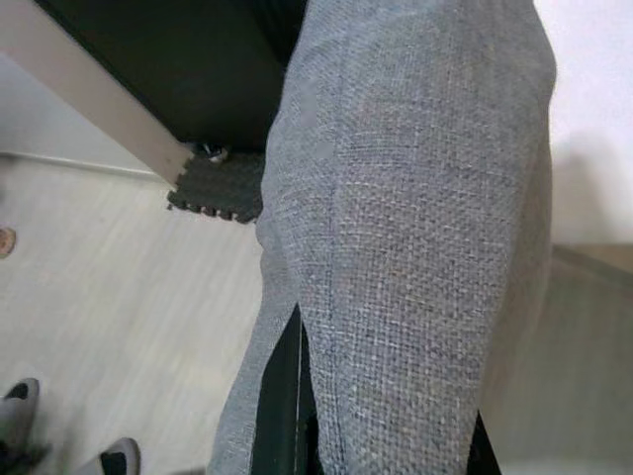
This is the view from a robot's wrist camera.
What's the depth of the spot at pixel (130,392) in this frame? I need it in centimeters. 85.8 centimeters
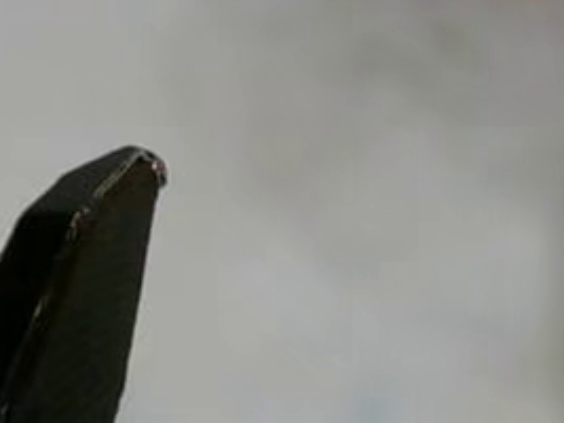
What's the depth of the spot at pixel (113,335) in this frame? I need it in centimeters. 9.6 centimeters
